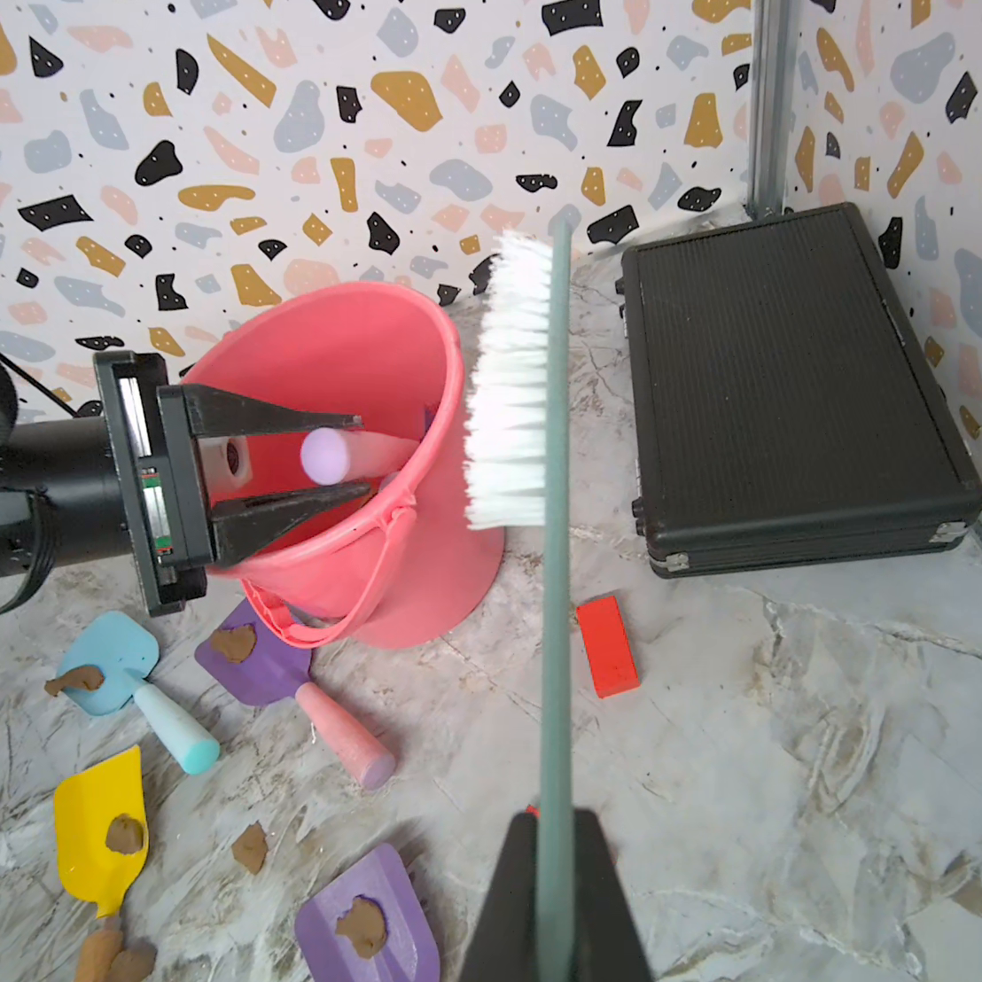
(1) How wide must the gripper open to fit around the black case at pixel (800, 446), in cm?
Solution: Close to 20.1 centimeters.
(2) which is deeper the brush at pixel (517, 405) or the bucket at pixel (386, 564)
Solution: The bucket is the more distant one.
